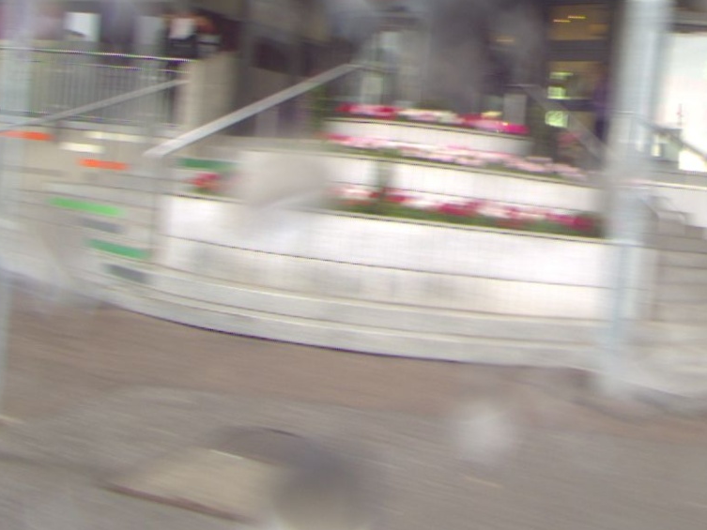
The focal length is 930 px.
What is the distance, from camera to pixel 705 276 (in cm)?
1049

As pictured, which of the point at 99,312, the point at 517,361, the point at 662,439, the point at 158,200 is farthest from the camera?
the point at 158,200

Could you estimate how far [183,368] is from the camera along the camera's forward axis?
7.25m

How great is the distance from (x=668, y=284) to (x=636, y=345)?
1683 mm

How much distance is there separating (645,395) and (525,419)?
1436 mm

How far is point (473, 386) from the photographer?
7.17 meters

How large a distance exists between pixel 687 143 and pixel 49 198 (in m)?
8.73

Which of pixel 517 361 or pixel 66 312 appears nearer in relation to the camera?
pixel 517 361

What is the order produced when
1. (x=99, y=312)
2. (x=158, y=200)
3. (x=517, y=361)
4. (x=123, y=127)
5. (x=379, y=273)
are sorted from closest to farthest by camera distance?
(x=517, y=361), (x=379, y=273), (x=99, y=312), (x=158, y=200), (x=123, y=127)

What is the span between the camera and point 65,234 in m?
11.8

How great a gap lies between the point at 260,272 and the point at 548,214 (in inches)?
111

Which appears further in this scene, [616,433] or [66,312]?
[66,312]

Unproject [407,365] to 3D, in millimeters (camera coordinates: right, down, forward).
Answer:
(459, 793, 7664)

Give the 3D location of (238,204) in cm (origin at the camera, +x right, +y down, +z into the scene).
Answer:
(-105, -55, 913)

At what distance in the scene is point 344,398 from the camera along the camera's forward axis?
6664 mm

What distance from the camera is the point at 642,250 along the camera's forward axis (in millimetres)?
8779

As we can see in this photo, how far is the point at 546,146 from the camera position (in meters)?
9.58

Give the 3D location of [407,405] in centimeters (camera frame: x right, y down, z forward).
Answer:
(40, 98, 671)

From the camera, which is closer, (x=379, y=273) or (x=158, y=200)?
(x=379, y=273)

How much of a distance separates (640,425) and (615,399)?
0.50 metres

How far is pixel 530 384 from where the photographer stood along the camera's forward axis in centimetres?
738

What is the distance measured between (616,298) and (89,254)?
20.4 feet

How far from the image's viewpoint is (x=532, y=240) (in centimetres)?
841
